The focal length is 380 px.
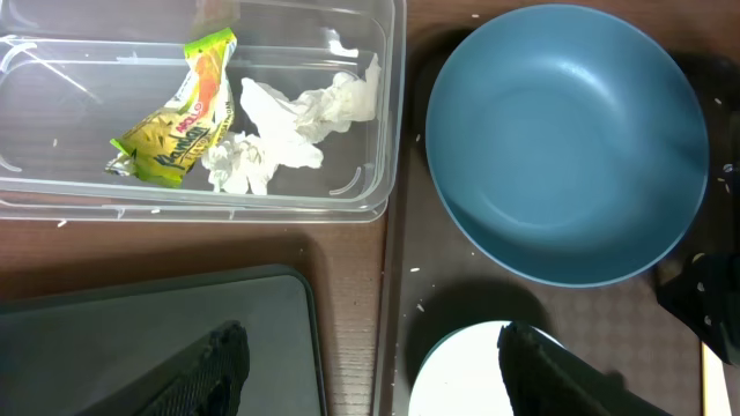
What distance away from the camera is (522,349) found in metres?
0.087

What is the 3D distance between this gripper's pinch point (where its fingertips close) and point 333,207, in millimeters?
111

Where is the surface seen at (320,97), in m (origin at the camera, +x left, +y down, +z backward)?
(0.038, -0.081, -0.274)

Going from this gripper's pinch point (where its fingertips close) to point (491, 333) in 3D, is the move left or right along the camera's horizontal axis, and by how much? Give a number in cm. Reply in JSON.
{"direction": "right", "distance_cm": 8.2}

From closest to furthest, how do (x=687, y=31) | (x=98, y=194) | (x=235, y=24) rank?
(x=98, y=194), (x=235, y=24), (x=687, y=31)

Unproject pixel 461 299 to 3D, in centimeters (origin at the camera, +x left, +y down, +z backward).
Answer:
(-6.9, 7.1, -28.9)

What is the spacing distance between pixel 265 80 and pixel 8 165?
0.207 m

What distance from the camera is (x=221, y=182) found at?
0.250m

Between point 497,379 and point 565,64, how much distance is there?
0.257 meters

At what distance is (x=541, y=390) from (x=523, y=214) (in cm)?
24.0

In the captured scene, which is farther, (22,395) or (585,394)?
(22,395)

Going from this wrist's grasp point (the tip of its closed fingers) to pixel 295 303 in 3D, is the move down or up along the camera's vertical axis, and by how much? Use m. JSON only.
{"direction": "down", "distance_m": 0.038}

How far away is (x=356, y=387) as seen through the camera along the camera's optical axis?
0.281 metres

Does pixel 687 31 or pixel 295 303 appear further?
pixel 687 31

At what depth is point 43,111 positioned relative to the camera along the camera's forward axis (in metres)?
0.294

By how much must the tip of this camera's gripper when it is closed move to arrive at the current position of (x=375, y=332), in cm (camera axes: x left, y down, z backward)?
(-0.3, 6.1, -19.1)

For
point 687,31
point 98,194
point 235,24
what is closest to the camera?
point 98,194

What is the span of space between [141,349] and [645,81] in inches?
16.87

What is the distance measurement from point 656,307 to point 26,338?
1.574ft

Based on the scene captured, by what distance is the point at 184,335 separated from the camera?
0.909 feet

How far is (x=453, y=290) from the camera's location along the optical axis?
0.290m

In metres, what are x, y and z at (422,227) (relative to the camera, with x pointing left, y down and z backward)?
(-0.039, 0.015, -0.295)

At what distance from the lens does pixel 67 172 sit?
28.9 cm

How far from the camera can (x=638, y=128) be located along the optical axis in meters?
0.298

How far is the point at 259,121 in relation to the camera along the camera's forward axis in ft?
0.816

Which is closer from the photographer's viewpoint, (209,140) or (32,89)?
(209,140)

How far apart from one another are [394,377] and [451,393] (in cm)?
4.3
